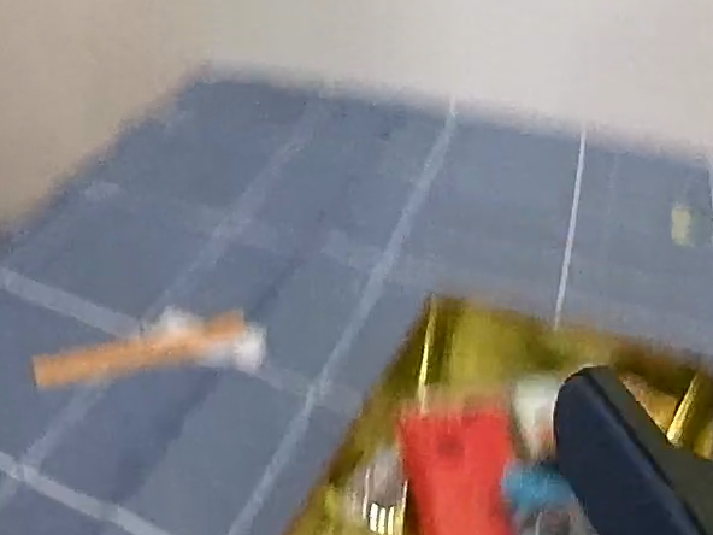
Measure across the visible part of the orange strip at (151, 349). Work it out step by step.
Actual span: about 13.7 cm
Opposite edges: (34, 376), (246, 328)
Span in the image = sqrt((246 - 34)^2 + (376 - 328)^2) = 217 px
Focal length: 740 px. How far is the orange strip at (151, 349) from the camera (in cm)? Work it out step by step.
Distance from the camera = focal length * actual span / span in the image = 740 * 13.7 / 217 = 46.7 cm
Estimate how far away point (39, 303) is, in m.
0.495
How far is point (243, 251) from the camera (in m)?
0.532
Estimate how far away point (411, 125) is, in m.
0.667
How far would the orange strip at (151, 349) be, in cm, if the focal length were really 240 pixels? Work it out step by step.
Distance from the camera = focal length * actual span / span in the image = 240 * 13.7 / 217 = 15.2 cm
